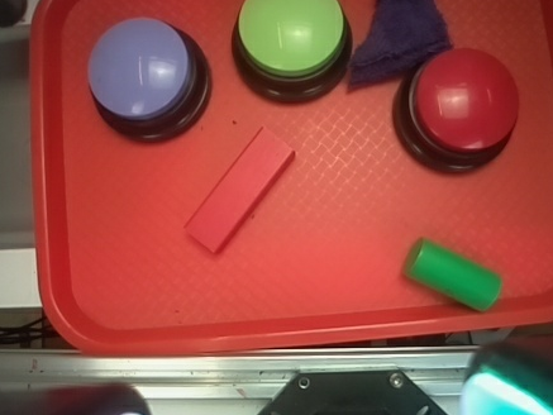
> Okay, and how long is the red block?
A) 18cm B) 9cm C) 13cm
B
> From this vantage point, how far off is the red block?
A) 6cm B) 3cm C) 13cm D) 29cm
D
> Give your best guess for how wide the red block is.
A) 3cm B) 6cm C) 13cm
A
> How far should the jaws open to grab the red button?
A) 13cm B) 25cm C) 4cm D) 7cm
D
